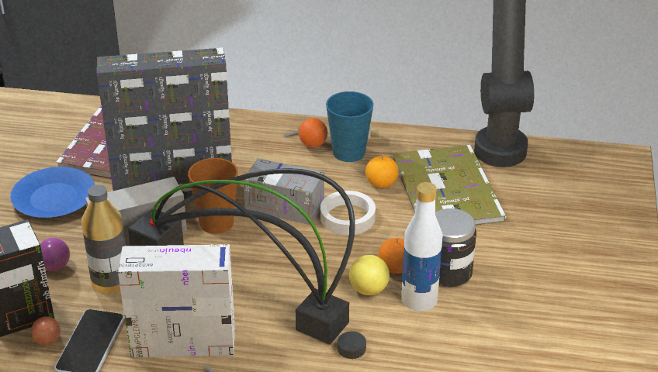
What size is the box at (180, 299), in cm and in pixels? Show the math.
Physical span ≈ 16.5 cm
Edge pixels: (121, 301), (232, 299)
Span in pixels = √((232 − 121)² + (301 − 299)²) = 111 px
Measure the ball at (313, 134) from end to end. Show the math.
Physical span ≈ 5.5 cm
Edge pixels: (313, 118), (313, 146)
Span in pixels = 146 − 118 = 28 px
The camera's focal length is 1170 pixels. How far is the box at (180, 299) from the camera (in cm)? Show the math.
Distance = focal length × physical span ÷ span in pixels = 1170 × 16.5 ÷ 111 = 173.9 cm
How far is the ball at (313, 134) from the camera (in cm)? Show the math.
Distance = focal length × physical span ÷ span in pixels = 1170 × 5.5 ÷ 28 = 229.8 cm
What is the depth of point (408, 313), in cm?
191.3
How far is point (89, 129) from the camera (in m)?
2.30
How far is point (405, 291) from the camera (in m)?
1.91
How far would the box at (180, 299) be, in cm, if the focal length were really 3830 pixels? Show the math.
Distance = focal length × physical span ÷ span in pixels = 3830 × 16.5 ÷ 111 = 569.3 cm
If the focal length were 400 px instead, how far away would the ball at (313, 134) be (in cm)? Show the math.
Distance = focal length × physical span ÷ span in pixels = 400 × 5.5 ÷ 28 = 78.6 cm
